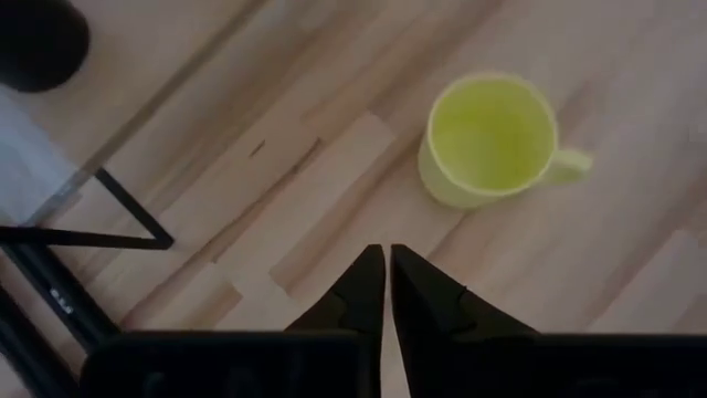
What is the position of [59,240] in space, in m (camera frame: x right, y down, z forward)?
(-0.180, 0.023, 0.214)

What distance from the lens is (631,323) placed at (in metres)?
0.30

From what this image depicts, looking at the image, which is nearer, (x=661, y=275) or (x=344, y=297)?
(x=344, y=297)

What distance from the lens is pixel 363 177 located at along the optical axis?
328 millimetres

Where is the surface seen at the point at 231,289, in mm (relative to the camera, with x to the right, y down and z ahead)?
(-112, 78, 320)

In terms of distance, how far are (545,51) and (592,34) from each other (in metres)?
0.05

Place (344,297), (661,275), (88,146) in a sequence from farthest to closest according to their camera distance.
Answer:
(661,275), (88,146), (344,297)

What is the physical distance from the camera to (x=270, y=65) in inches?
13.80

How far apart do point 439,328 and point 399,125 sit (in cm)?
28.8

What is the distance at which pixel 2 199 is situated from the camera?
188mm

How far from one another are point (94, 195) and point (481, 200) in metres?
0.35

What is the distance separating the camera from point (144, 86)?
0.643 feet

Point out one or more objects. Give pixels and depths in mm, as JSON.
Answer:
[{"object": "mug", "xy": [492, 137], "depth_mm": 317}]

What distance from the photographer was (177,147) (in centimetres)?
34.3

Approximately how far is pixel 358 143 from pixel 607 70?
24.0 cm

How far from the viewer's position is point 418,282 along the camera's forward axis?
0.256 ft

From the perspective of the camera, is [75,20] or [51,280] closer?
[75,20]

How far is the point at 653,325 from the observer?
0.966 feet
